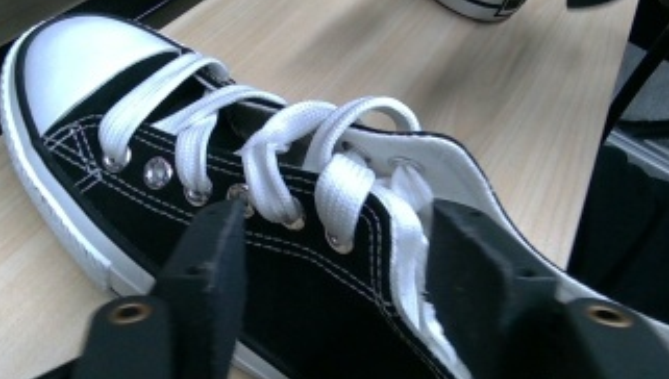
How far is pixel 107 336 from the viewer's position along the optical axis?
0.06 m

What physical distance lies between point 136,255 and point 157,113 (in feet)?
0.15

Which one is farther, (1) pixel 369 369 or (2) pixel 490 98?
(2) pixel 490 98

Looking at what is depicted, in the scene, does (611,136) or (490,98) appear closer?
(490,98)

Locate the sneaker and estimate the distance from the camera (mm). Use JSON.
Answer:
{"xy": [171, 192], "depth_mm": 133}

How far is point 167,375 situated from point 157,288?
0.064 ft

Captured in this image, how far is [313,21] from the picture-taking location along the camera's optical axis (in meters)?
0.27

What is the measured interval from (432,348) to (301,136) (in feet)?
0.21

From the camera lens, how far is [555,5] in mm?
346

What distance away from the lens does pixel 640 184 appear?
0.35 m

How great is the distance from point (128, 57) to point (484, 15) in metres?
0.24

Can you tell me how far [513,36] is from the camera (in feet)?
1.02

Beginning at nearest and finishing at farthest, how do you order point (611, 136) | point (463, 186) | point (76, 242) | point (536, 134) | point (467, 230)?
point (467, 230) < point (463, 186) < point (76, 242) < point (536, 134) < point (611, 136)

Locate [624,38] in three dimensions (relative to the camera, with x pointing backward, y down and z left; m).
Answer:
(-0.343, -0.108, -0.206)

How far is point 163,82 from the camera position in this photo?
14.5 centimetres

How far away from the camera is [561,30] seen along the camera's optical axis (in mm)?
329

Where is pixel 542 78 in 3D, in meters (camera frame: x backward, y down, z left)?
(-0.293, -0.069, -0.128)

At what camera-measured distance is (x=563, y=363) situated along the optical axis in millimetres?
68
